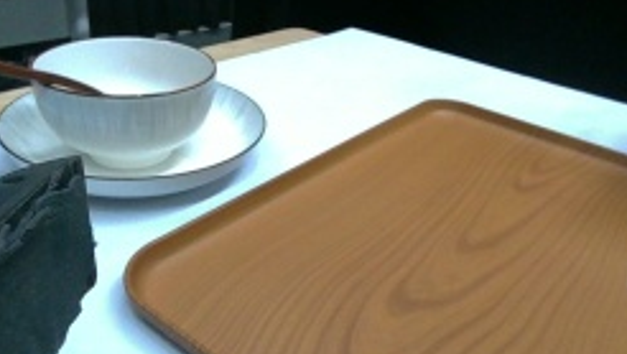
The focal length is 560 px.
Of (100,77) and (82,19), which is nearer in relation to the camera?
(100,77)

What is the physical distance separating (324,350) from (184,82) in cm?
22.5

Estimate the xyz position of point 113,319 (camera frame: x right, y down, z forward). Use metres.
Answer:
(-0.093, 0.066, 0.259)

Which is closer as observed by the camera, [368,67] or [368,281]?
[368,281]

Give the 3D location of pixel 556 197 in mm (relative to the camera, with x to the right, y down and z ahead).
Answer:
(177, 15, 404)

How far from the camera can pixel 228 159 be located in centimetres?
34.9

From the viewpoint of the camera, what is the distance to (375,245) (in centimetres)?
32.8

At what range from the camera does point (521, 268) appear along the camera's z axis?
0.323 m

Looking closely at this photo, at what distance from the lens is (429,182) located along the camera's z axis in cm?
40.5

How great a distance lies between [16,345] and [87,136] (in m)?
0.278

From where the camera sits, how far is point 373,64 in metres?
0.650

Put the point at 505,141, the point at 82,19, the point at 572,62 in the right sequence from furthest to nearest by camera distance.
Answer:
the point at 82,19 > the point at 572,62 > the point at 505,141

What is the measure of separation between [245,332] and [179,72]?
212mm

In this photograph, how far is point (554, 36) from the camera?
110.8 centimetres

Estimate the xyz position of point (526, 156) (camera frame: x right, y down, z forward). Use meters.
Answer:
(0.177, -0.017, 0.460)

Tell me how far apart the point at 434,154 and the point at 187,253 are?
22.7cm

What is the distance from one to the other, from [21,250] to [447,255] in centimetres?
28.4

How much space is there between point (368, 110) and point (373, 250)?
0.730 feet

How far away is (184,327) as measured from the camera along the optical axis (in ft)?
0.841

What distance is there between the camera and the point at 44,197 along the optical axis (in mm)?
77

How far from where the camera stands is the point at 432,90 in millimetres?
590

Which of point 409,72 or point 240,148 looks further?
point 409,72

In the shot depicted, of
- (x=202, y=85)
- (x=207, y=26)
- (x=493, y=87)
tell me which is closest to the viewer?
(x=202, y=85)
